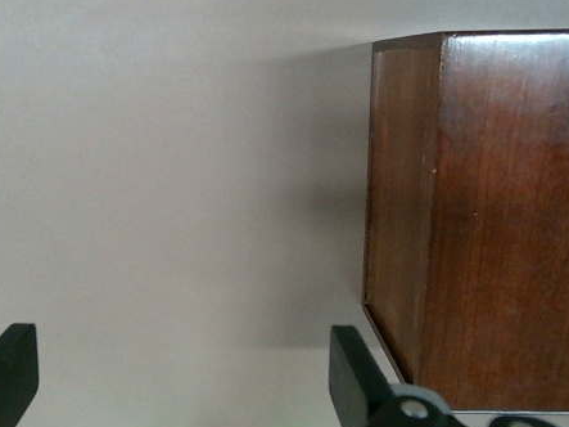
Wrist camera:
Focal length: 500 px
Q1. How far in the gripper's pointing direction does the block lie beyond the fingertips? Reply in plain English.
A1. Ignoring sideways offset, the block is ahead of the fingertips along the gripper's axis by 0.256 m.

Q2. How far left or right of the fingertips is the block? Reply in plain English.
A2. To line the gripper up with the block, it needs to move 0.249 m right.

